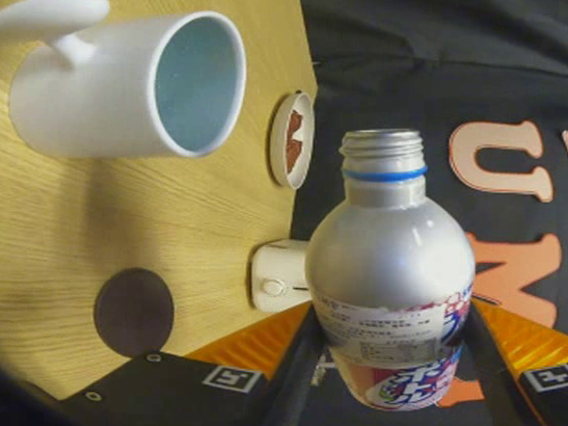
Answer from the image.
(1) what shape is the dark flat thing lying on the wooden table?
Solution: Round, like a disc
(2) Which is nearest the camera out of pixel (495, 268) and the bottle seen at (389, 255)?
Solution: the bottle seen at (389, 255)
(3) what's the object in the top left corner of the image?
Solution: A white mug or pitcher
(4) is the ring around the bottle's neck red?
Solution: No, it's blue
